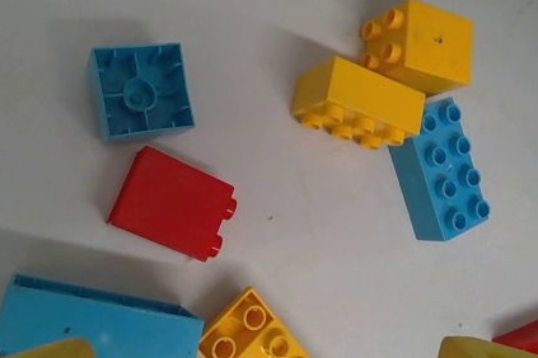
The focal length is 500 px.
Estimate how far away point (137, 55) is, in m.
0.18
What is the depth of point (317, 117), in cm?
21.6
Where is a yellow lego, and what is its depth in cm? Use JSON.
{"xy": [249, 349], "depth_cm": 19.1}
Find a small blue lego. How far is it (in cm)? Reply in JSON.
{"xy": [439, 178], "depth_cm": 23.5}
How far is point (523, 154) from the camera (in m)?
0.29
